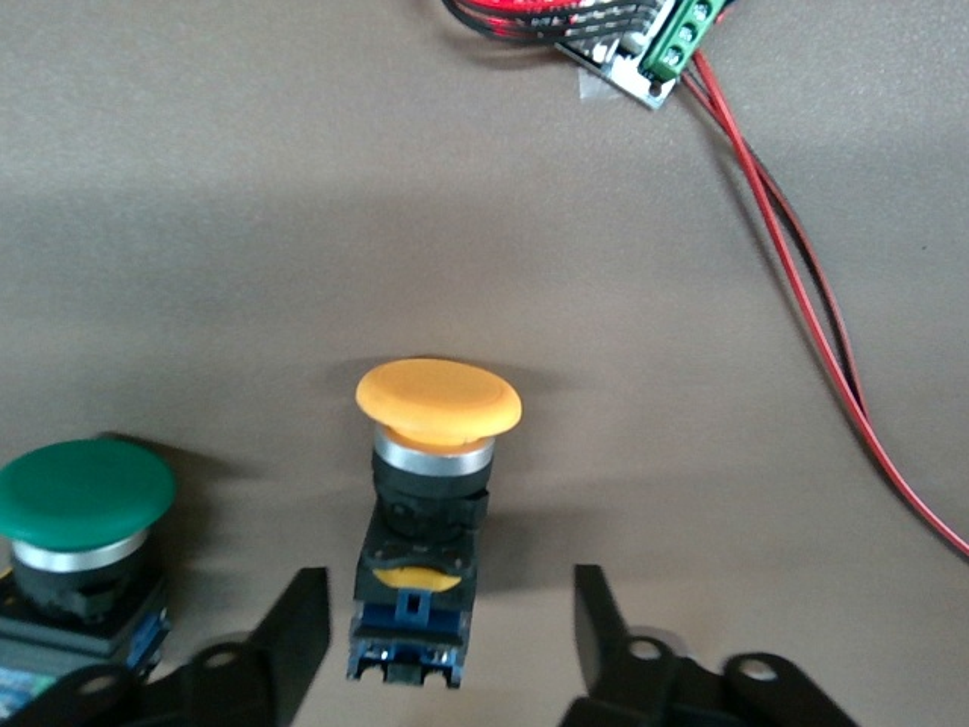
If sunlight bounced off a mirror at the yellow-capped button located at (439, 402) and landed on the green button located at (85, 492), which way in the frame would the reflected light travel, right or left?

left

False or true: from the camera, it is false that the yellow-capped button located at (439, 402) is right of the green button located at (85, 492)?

false

